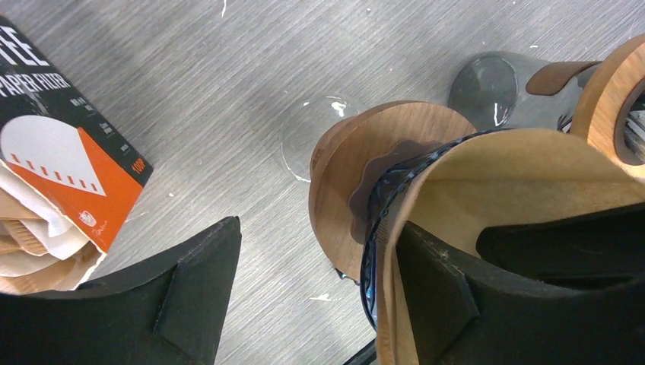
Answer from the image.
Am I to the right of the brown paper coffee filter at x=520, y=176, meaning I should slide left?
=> No
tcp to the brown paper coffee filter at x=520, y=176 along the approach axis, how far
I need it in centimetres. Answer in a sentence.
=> The approach-axis offset between the TCP and the brown paper coffee filter at x=520, y=176 is 0.6 centimetres.
